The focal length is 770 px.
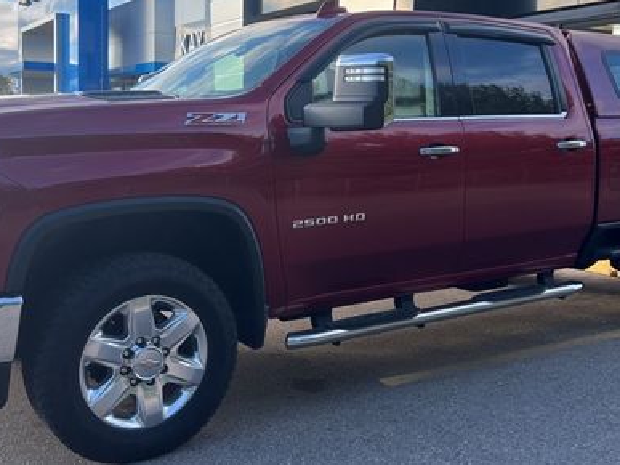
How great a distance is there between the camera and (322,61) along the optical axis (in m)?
3.92

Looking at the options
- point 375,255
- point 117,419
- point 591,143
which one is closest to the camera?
point 117,419

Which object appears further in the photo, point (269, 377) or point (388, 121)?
point (269, 377)

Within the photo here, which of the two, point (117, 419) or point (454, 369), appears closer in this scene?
point (117, 419)

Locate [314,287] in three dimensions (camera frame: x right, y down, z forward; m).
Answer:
(0.02, 0.28, 3.99)

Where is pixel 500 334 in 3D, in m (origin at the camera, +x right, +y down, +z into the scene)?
(1.38, 0.74, 5.66)

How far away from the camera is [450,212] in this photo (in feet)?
14.3

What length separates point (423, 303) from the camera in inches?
249

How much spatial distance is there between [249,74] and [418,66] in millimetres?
991

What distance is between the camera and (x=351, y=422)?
158 inches

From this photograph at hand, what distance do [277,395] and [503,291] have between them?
1.61m

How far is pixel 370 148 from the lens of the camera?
13.0 ft

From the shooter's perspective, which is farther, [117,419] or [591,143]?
[591,143]

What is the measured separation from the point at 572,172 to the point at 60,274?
319 centimetres

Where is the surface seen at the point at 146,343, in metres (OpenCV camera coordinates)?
(-0.72, 0.49, 3.47)

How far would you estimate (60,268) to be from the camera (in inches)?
138

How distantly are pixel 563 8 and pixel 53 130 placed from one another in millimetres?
11016

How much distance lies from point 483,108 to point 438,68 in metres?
0.38

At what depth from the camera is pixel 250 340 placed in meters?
3.91

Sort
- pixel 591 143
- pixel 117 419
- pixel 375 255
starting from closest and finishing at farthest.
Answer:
pixel 117 419, pixel 375 255, pixel 591 143

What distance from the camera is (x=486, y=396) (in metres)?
4.37

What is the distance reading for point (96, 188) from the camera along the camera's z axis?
10.7ft

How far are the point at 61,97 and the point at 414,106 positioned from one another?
187 centimetres
